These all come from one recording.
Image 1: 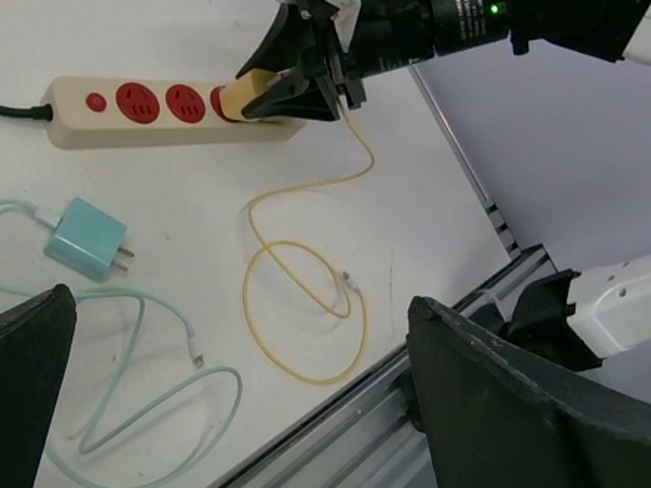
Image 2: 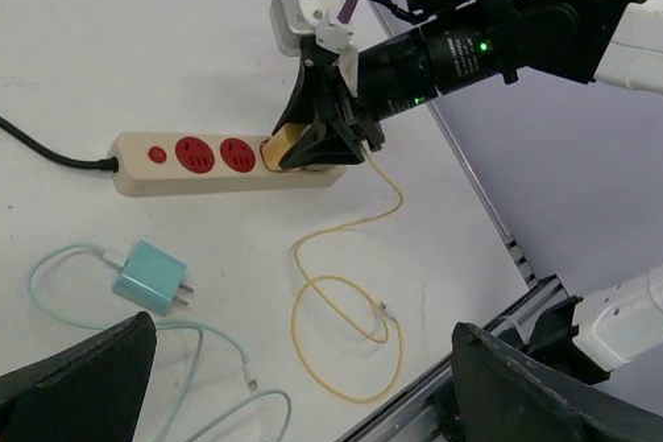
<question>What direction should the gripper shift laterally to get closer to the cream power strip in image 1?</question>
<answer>left</answer>
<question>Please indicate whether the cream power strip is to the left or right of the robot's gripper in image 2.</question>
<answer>left</answer>
